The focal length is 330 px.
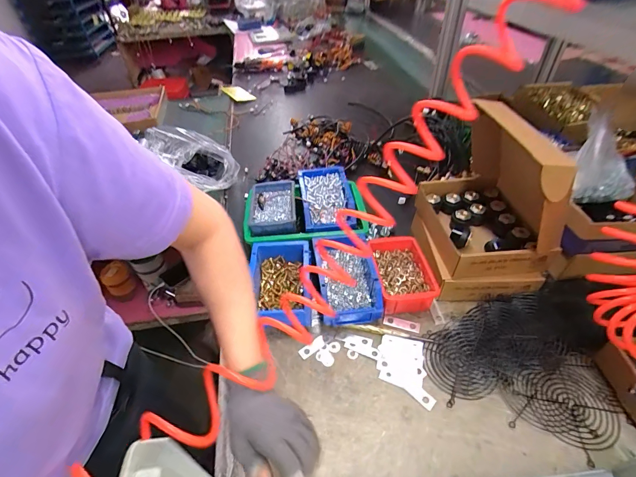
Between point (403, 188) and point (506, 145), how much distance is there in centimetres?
21.3

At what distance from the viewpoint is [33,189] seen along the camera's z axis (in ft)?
0.663

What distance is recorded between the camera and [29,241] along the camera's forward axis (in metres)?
0.213

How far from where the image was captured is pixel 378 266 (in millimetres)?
624

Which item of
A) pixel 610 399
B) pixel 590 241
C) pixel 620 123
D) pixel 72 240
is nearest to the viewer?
pixel 72 240

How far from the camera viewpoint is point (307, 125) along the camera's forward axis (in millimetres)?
1094

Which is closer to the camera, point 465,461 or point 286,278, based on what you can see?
point 465,461

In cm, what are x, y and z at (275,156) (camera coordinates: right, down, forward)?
(-12.1, -23.5, 94.9)

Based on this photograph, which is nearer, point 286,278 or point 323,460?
point 323,460

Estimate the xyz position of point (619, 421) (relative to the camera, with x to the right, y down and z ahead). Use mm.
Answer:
(423, 257, 468)

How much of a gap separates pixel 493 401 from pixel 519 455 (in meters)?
0.068

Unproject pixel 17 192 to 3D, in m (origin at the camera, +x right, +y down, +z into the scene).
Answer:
(-0.178, -0.027, 0.197)

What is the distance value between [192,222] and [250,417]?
23.0 centimetres

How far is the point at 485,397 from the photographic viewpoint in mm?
487

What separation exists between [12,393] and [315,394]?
36.0 centimetres

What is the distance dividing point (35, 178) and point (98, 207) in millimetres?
49

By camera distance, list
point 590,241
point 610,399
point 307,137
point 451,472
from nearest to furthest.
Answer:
point 451,472
point 610,399
point 590,241
point 307,137

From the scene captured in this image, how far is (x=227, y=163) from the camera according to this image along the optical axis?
0.905 metres

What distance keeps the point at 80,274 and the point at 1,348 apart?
0.064 metres

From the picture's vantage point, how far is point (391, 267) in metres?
0.634

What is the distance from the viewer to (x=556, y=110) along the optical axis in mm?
1006

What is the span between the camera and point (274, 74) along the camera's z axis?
5.041ft

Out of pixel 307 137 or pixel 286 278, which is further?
pixel 307 137
